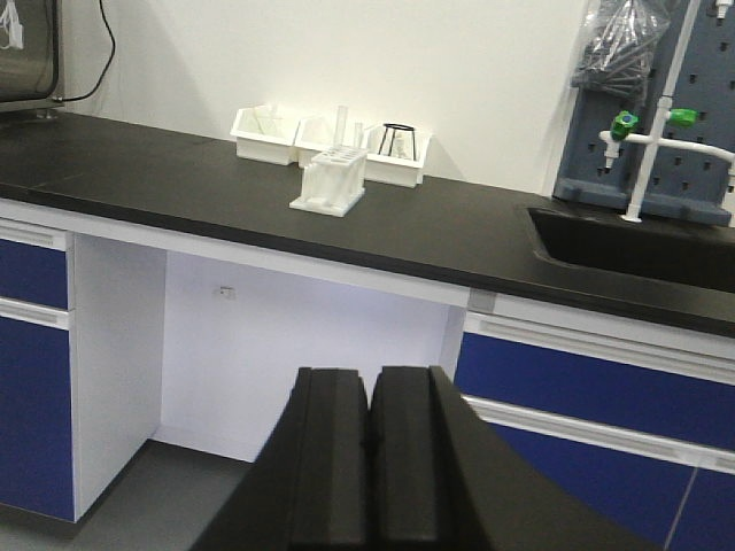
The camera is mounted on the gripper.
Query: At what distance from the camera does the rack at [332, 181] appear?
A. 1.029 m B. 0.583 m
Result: A
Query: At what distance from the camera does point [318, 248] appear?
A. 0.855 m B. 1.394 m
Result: A
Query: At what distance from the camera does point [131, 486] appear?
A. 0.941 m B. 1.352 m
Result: B
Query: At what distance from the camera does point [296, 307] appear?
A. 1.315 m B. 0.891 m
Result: A
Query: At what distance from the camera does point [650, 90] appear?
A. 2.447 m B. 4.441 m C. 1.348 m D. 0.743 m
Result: C
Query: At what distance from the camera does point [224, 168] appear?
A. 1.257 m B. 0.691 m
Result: A
